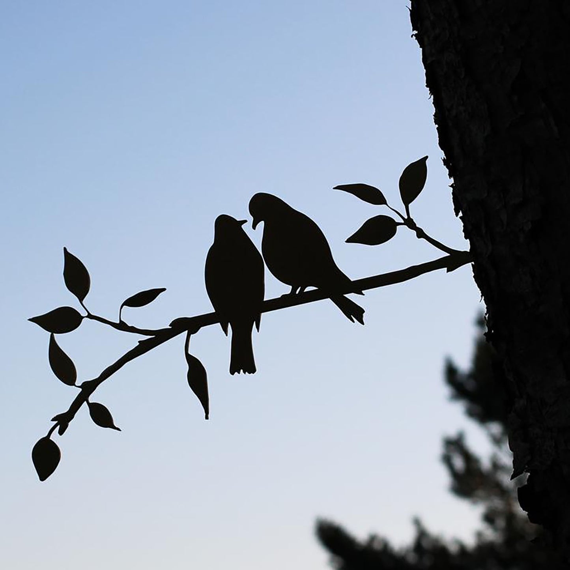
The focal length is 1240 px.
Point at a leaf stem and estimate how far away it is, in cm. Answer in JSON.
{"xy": [124, 326], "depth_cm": 84.2}
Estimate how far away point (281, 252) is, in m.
0.866
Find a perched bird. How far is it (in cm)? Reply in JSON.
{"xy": [235, 287], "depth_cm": 83.2}
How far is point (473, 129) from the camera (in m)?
0.733
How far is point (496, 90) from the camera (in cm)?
72.6
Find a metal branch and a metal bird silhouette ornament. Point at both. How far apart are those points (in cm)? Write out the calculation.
Metal branch: pixel (266, 305), depth ~ 84.5 cm
Metal bird silhouette ornament: pixel (238, 293), depth ~ 83.0 cm
Difference in the image plane ~ 2.1 cm
Depth difference = 84.5 - 83.0 = 1.5 cm
Distance = sqrt(difference in the image plane**2 + depth difference**2) = sqrt(2.1**2 + 1.5**2) = 2.6 cm
